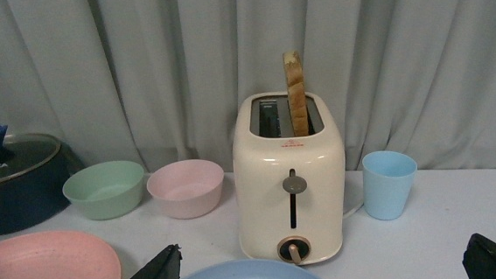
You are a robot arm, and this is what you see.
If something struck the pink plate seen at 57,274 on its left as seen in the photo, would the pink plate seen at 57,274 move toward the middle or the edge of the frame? the middle
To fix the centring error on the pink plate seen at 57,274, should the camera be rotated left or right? left
